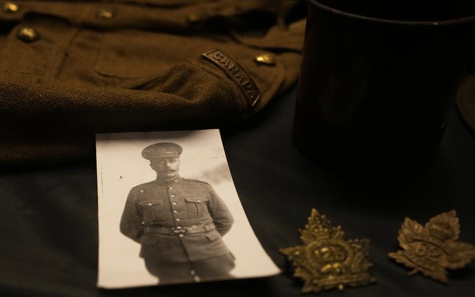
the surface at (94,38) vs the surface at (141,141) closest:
The surface at (141,141)
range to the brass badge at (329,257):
15.2 in
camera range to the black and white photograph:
16.2 in
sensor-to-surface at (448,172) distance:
18.6 in
